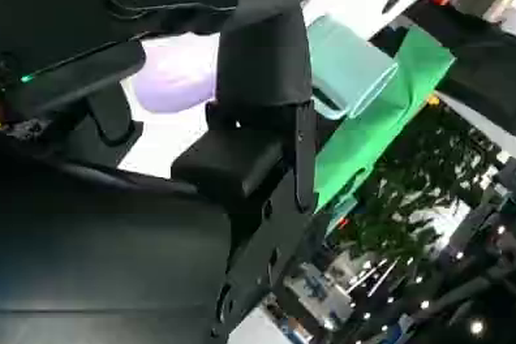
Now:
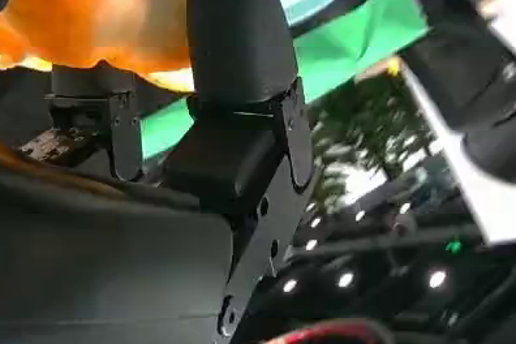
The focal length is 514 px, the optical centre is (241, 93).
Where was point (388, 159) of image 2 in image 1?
[463, 188]
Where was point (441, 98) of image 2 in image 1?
[491, 110]
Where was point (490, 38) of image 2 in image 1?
[510, 40]
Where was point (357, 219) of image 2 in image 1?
[458, 259]
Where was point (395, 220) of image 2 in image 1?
[498, 247]
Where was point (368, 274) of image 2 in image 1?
[496, 314]
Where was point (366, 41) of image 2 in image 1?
[410, 89]
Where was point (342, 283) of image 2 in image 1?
[475, 334]
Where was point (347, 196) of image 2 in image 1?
[439, 239]
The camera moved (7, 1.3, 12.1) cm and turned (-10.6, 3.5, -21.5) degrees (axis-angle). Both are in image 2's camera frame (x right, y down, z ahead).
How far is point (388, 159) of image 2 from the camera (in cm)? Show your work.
In image 1: (463, 188)
Lens distortion: small
With the camera's turn undone = (463, 188) rotated by (10.6, -3.5, 21.5) degrees = (391, 158)
Parallax in x = 391 - 388 = 3 px, too small to triangulate
Estimated depth ≈ 444.2 cm
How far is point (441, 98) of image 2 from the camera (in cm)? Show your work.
In image 1: (491, 110)
Lens distortion: small
With the camera's turn undone = (491, 110) rotated by (10.6, -3.5, 21.5) degrees = (447, 100)
Parallax in x = 447 - 441 = 6 px, too small to triangulate
Estimated depth ≈ 139.0 cm
